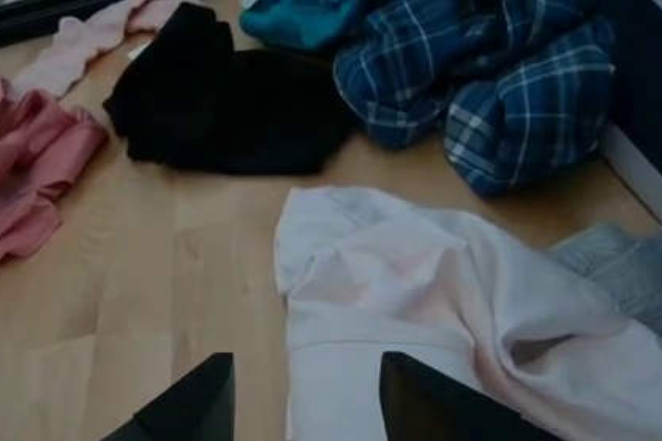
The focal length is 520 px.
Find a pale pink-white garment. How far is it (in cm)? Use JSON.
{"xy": [90, 37], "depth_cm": 51.5}
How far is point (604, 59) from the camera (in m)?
0.25
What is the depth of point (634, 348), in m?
0.18
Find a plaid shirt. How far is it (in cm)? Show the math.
Position in the image: (495, 64)
Endpoints: (343, 96), (609, 96)
Apparent size = 609 − 343 = 266 px
Physical size ≈ 14.4 cm
Depth = focal length × physical size / apparent size = 520 × 14.4 / 266 = 28.2 cm
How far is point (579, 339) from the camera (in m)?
0.19
